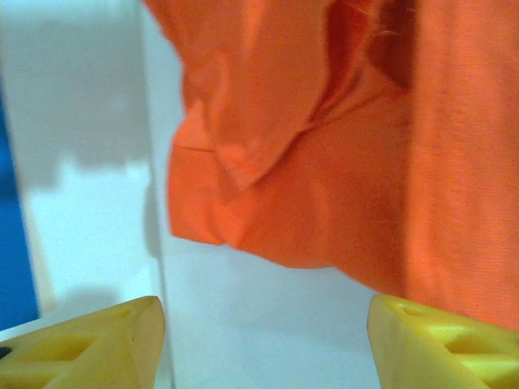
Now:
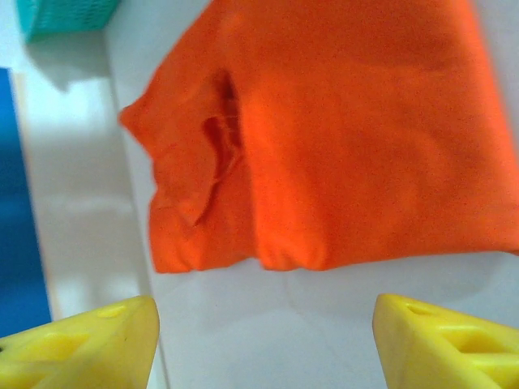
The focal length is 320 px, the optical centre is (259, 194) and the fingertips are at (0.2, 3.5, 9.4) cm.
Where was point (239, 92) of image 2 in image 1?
out of view
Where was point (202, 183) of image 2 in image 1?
[276, 125]
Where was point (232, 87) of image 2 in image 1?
out of view
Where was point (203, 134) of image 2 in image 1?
[318, 31]
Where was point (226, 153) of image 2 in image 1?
[350, 79]
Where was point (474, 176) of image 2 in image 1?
out of view
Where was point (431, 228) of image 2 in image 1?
out of view
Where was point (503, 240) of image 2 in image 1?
out of view
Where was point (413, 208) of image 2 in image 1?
out of view
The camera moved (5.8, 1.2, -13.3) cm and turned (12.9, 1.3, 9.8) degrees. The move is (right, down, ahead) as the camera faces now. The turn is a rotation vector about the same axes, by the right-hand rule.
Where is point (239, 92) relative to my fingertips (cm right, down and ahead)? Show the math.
Match in image 1: out of view, so can't triangulate
Depth by eye ≈ 25.9 cm
Right of the camera = (x - centre x) · depth / focal length = (239 - 259) · 25.9 / 320 = -1.6 cm
Down from the camera = (y - centre y) · depth / focal length = (92 - 194) · 25.9 / 320 = -8.3 cm
Offset = (right, down, depth) - fingertips = (-1.6, -8.3, 25.9) - (0.2, 3.5, 9.4) = (-1.8, -11.8, 16.5) cm
Between the fingers? no
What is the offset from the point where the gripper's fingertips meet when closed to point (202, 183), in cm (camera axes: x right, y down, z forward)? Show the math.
Match in image 1: (276, 125)
Lens distortion: small
Corrected for the turn = (276, 125) rotated by (-12.9, -1.3, -9.8) degrees = (263, 197)
Disparity in x = 263 - 202 = 61 px
Pixels from centre = 263 - 259 = 4 px
Depth = (focal length · move right - pixels from centre · move ahead) / disparity = (320 · 5.8 - 4 · (-13.3)) / 61 = (1856 - (-53.2)) / 61 = 1909.2 / 61 = 31.3 cm
Right of the camera = (x - centre x) · depth / focal length = (202 - 259) · 31.3 / 320 = -5.6 cm
Down from the camera = (y - centre y) · depth / focal length = (183 - 194) · 31.3 / 320 = -1.1 cm
Offset = (right, down, depth) - fingertips = (-5.6, -1.1, 31.3) - (0.2, 3.5, 9.4) = (-5.8, -4.6, 21.9) cm
Between the fingers? no
